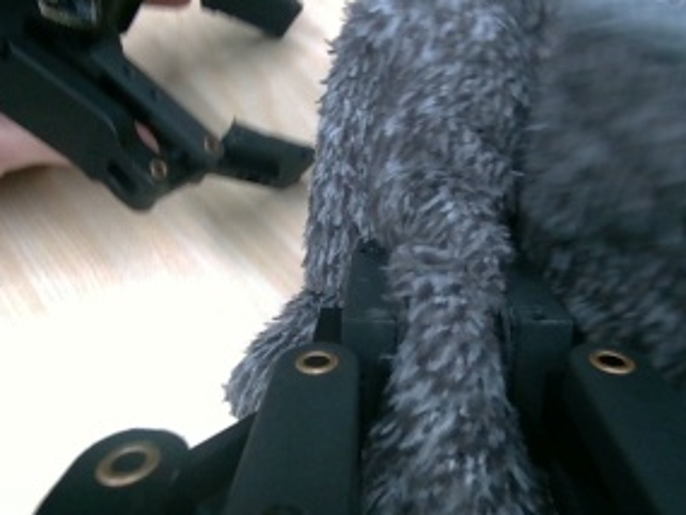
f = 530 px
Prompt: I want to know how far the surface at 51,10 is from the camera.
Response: 15.7cm

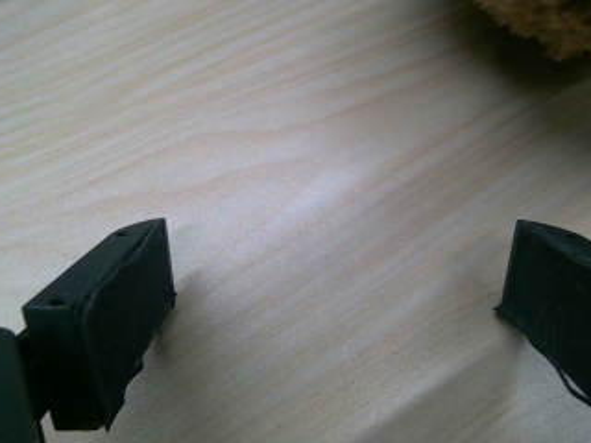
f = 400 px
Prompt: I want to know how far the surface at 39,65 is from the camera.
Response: 14.4cm

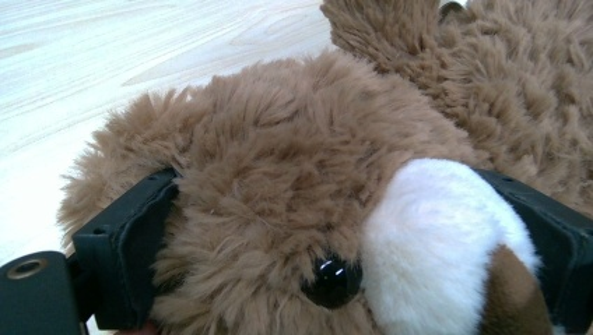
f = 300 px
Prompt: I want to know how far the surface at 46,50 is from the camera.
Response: 19.6cm

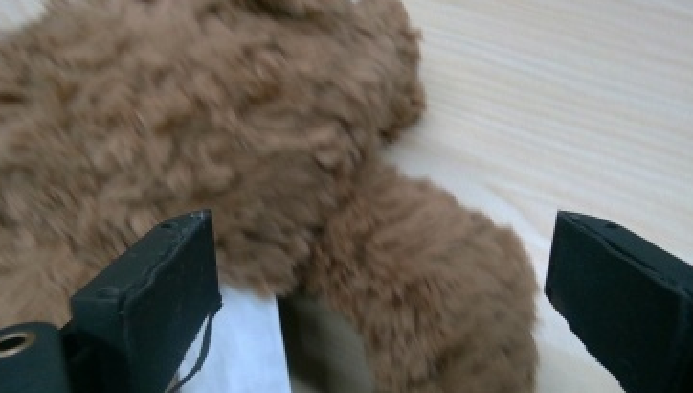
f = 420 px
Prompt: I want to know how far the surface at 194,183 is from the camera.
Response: 13.4cm

